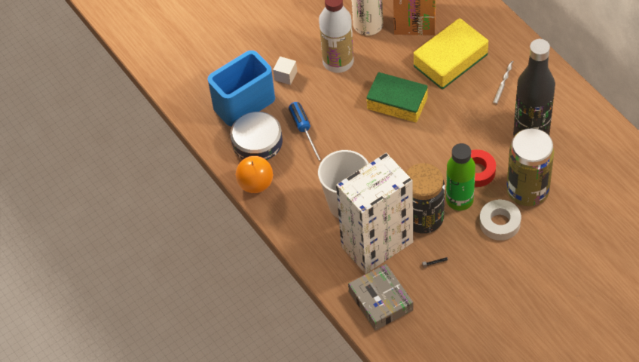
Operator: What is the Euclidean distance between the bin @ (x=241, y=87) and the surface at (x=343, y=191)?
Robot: 1.1 ft
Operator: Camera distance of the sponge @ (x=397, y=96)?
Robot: 8.5 ft
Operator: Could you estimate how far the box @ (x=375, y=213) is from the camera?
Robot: 7.6 ft
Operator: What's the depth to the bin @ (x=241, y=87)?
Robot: 8.4 ft
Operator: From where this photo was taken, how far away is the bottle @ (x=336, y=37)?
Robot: 8.5 ft
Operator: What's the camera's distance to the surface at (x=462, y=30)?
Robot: 8.7 ft
